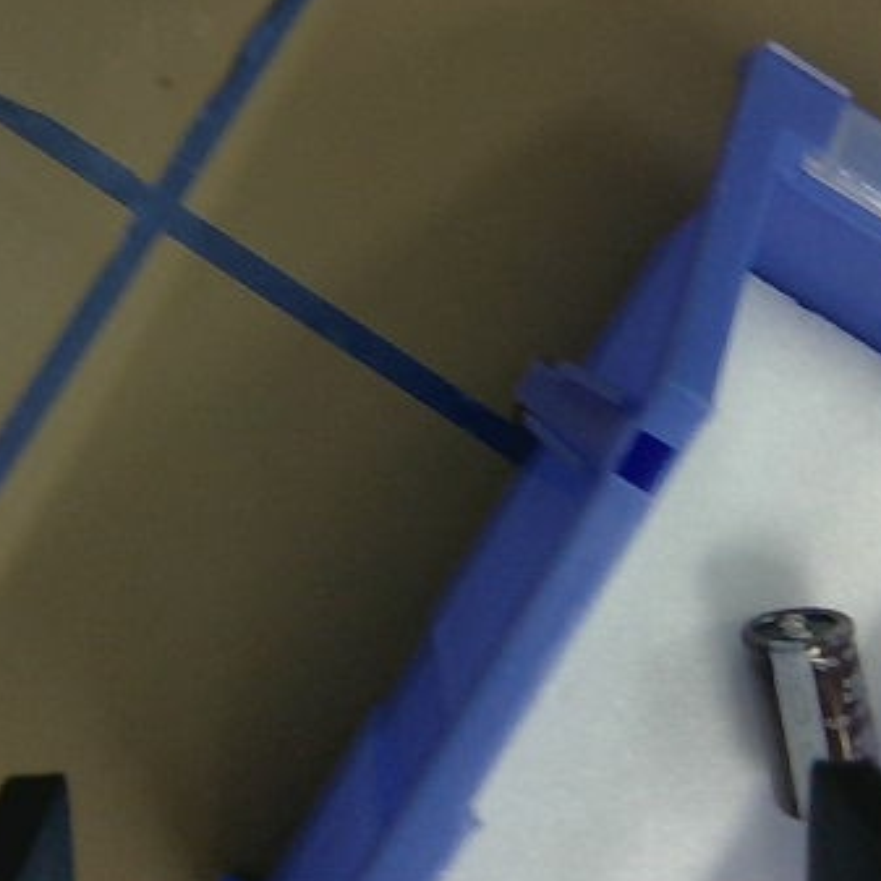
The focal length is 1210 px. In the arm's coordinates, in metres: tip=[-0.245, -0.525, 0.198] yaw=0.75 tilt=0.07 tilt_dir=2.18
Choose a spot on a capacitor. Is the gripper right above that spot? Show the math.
Capacitor: pixel (801, 647)
Going straight down, the gripper lands at: (375, 516)
Offset right in the picture ≈ 0.127 m
Offset up in the picture ≈ -0.039 m
Picture right, in the arm's axes = (cos(yaw), sin(yaw)) = (cos(0.75), sin(0.75)) = (0.732, 0.682)
Picture up, in the arm's axes = (-sin(yaw), cos(yaw)) = (-0.682, 0.732)
Move = offset right × picture right + offset up × picture up = 0.127 × (0.732, 0.682) + (-0.039) × (-0.682, 0.732) = (0.120, 0.058) m
New position = tip + move = (-0.245, -0.525) + (0.120, 0.058) = (-0.125, -0.467) m
Distance to move = √(0.120² + 0.058²) = 0.133 m
Lined up (within 0.02 m)? 0.133 ≥ 0.02, so no
